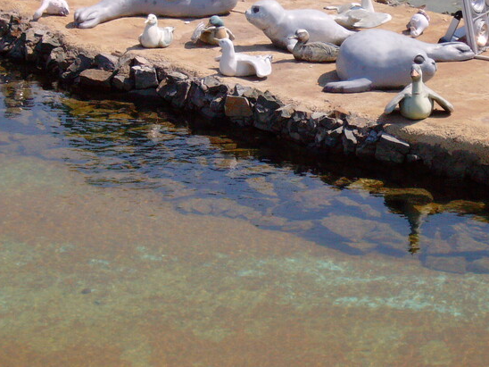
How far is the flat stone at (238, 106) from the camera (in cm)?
944.5
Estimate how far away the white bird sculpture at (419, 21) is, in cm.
1088.3
